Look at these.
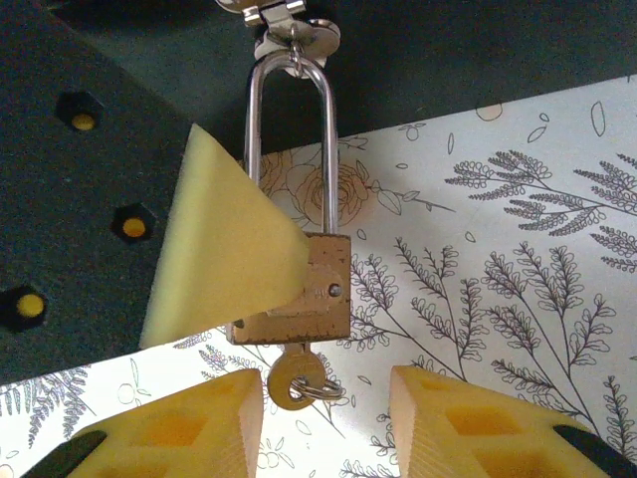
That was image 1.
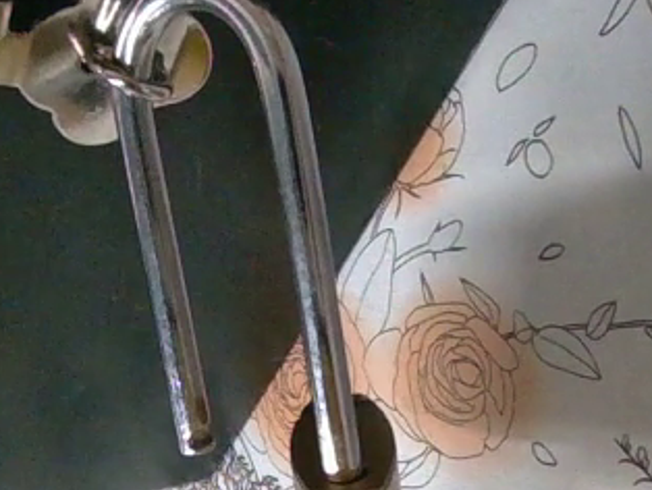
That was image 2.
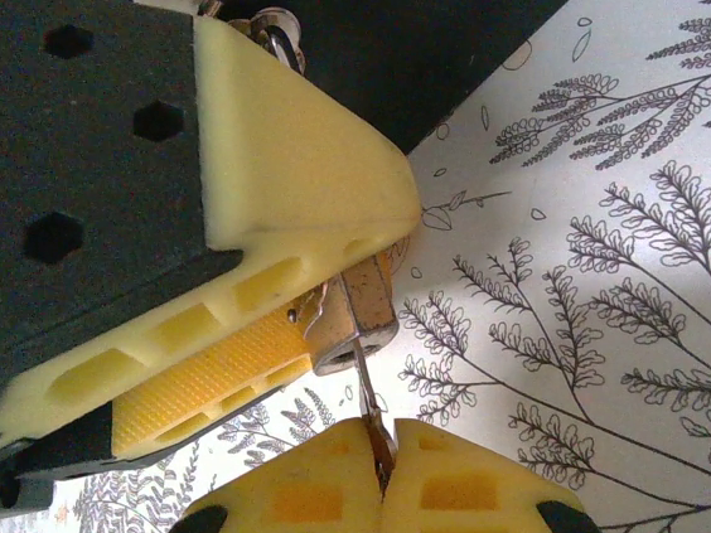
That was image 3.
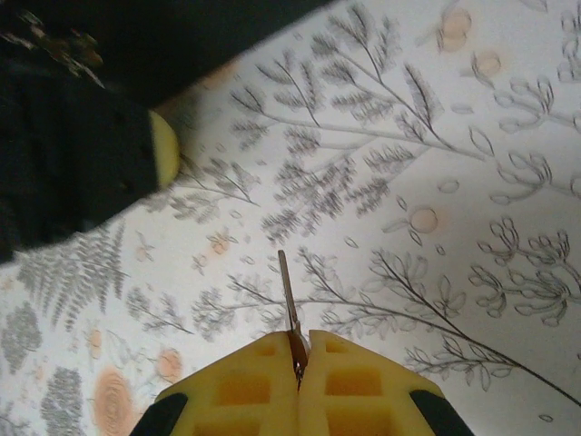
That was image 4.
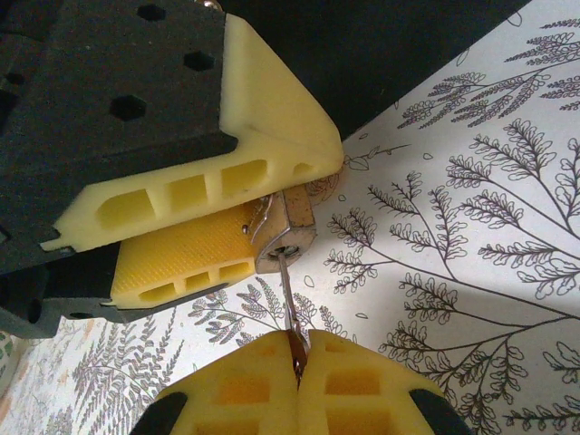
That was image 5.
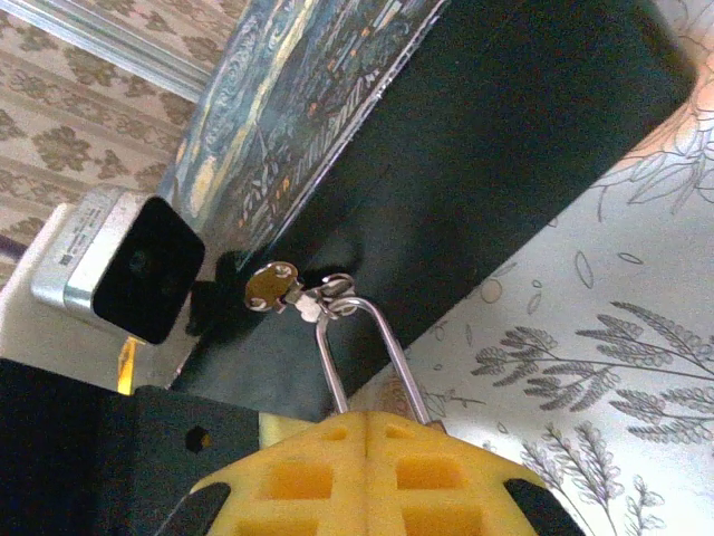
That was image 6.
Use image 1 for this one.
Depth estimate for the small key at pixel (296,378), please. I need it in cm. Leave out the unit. 9.6
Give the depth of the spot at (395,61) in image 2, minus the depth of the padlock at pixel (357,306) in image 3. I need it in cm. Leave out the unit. 2.9
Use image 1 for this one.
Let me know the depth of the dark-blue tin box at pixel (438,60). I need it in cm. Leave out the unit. 11.3
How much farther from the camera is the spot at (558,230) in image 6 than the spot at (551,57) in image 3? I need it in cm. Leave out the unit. 2.6
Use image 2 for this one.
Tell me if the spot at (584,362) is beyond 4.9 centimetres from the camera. yep
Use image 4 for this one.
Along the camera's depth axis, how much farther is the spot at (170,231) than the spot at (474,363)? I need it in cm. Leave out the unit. 8.7
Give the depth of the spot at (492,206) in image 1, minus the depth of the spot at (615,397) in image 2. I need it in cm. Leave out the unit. 2.6
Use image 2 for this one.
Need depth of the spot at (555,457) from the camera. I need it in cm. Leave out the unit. 11.5
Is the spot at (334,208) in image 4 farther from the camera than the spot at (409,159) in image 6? yep
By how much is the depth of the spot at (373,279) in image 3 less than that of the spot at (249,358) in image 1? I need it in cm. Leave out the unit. 5.2
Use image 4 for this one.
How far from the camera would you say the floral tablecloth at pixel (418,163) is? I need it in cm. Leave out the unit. 12.5
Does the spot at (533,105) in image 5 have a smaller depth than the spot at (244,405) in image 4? nope
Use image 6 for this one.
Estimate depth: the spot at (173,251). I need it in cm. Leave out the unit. 14.9
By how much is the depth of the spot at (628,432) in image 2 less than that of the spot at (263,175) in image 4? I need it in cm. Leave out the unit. 5.7
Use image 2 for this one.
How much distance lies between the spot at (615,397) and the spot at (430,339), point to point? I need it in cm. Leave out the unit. 3.5
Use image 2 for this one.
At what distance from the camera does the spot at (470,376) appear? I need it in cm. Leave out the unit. 12.8
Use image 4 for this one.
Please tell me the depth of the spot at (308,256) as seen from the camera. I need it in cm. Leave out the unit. 14.5
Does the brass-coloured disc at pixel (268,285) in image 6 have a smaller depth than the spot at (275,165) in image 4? yep
